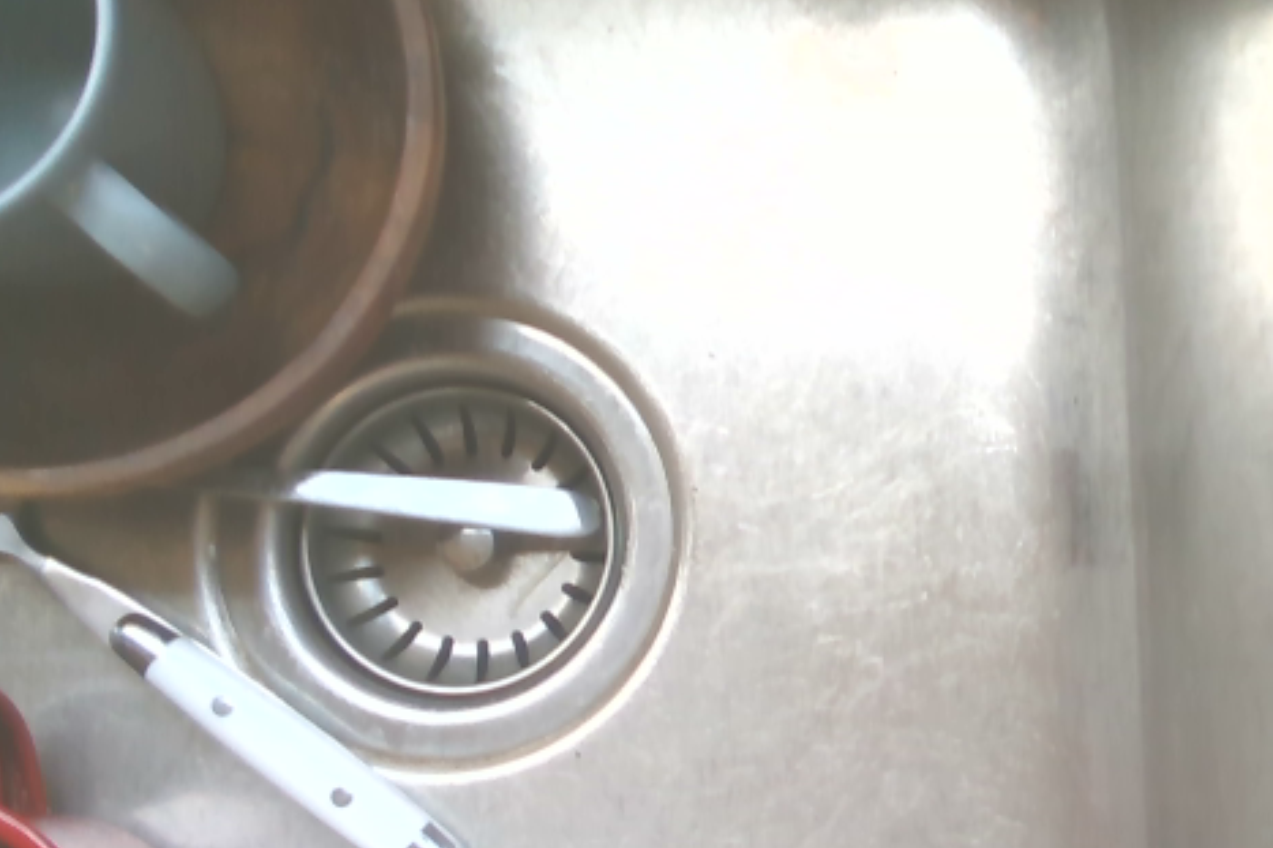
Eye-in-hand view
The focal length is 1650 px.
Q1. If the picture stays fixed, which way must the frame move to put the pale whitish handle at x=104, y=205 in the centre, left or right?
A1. left

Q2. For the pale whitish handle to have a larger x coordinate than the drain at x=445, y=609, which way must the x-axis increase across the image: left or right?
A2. left

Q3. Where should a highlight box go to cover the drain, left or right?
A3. left

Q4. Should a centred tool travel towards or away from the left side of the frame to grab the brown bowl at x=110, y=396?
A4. towards

